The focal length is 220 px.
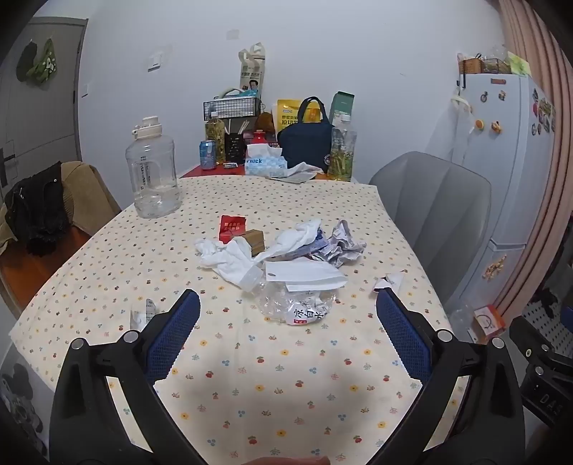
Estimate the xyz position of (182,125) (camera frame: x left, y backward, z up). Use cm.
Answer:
(57.3, -102.9, 57.8)

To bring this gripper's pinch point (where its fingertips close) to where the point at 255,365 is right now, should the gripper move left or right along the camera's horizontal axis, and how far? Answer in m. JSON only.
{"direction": "left", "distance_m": 0.030}

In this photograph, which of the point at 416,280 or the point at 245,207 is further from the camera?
the point at 245,207

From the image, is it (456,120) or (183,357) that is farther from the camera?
(456,120)

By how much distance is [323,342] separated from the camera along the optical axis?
0.21 m

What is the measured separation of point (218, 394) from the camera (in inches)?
6.04

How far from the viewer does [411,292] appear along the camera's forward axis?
0.28 meters

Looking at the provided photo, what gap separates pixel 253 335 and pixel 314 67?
3.777 ft

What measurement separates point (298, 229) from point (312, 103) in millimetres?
732

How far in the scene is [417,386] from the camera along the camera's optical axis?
0.502ft

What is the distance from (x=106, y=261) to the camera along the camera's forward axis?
0.30 meters

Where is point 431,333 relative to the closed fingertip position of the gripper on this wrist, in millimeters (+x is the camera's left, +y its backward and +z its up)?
(-58, 65, -6)

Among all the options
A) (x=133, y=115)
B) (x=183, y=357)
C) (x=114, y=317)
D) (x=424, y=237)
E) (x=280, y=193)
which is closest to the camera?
(x=183, y=357)

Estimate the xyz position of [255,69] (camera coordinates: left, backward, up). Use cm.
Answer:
(14.2, -82.3, 74.1)

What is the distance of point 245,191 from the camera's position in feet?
1.95

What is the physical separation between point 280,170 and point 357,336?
0.57 metres

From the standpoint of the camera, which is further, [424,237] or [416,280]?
[424,237]

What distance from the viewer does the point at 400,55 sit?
79.0 centimetres

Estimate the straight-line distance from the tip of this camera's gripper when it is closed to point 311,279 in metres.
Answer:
0.12

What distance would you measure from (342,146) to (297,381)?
678mm

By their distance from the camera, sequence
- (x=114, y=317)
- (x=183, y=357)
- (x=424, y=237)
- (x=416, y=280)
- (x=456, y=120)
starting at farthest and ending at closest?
(x=456, y=120), (x=424, y=237), (x=416, y=280), (x=114, y=317), (x=183, y=357)

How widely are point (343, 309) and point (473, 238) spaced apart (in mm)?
464

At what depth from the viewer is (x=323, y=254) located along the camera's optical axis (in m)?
0.32

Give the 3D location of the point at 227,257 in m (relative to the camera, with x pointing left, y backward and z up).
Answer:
(0.080, -0.293, -0.039)

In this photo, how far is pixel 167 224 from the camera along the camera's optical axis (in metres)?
0.42

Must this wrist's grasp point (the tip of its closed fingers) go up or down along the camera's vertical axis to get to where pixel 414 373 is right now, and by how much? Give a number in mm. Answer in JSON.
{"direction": "down", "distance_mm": 21}

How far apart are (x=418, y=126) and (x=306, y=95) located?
2.124ft
